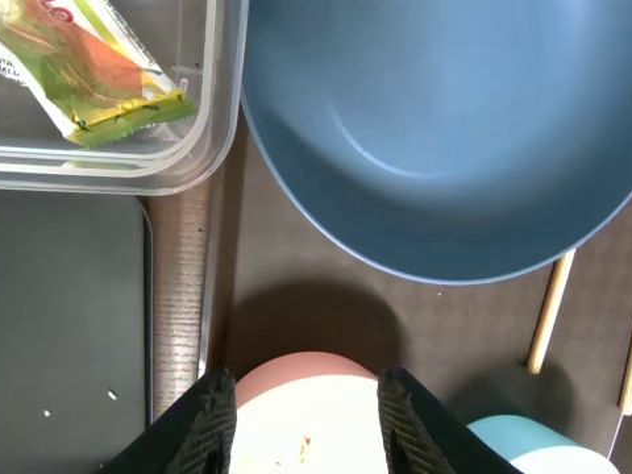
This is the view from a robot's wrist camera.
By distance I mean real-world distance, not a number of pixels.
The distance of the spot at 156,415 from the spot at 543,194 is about twenty-three centimetres.
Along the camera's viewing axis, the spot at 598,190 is twenty centimetres out.
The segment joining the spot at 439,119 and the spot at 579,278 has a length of fourteen centimetres.
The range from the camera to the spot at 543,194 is twenty-two centimetres.
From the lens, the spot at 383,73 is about twenty-one centimetres away.
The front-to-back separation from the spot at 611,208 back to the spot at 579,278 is seven centimetres.
